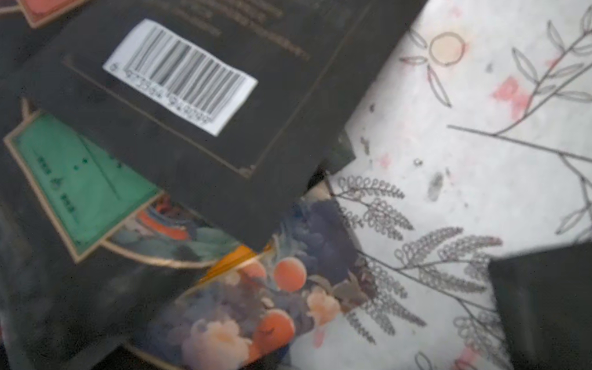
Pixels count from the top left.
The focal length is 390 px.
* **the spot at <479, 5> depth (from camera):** 10 cm
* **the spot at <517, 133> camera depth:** 9 cm
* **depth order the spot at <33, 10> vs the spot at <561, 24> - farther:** The spot at <33, 10>
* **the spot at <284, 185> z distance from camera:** 9 cm
